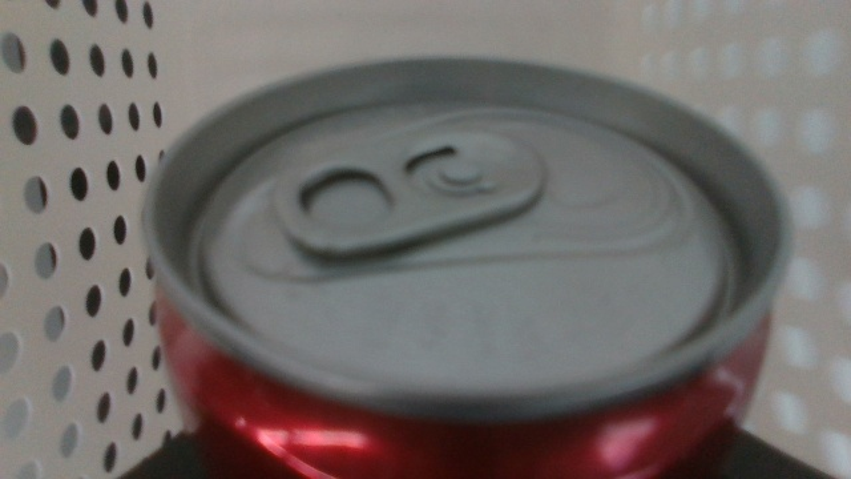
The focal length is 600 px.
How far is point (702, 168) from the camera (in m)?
0.190
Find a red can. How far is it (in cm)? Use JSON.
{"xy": [468, 240], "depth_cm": 20.8}
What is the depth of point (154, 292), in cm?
18.9
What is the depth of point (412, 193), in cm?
21.0
